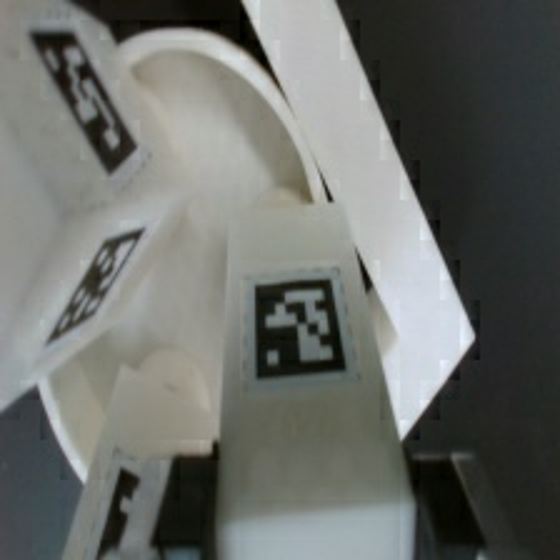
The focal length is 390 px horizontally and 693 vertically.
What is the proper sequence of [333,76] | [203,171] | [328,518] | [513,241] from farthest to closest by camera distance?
[513,241] → [203,171] → [333,76] → [328,518]

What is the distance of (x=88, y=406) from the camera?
0.15 metres

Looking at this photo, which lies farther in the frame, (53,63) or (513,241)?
(513,241)

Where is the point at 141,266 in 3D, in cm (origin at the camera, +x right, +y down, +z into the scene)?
(-4.6, -0.2, 12.8)

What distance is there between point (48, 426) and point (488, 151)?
19.5 cm

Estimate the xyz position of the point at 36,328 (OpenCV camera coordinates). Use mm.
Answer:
(-51, 6, 82)

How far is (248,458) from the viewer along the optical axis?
70 mm

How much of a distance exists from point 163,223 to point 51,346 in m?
0.04

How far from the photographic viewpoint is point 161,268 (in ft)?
0.50

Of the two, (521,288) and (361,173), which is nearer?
(361,173)

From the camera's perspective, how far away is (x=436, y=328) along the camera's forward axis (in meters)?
0.14

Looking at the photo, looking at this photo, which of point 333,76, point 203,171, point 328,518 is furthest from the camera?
point 203,171

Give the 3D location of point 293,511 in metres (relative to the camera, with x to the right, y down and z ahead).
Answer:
(0.002, 0.022, 0.065)

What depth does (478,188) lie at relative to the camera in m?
0.16

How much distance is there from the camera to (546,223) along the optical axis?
0.550 ft

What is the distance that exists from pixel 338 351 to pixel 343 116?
55 mm

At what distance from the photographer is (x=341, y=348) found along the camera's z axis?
0.08 meters

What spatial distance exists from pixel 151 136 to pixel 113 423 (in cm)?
5.2

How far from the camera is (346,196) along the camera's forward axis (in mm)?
127

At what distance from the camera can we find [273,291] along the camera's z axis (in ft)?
0.30

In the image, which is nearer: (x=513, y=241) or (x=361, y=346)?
(x=361, y=346)

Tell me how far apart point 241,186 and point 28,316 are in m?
0.08

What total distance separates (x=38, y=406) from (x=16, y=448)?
0.02m
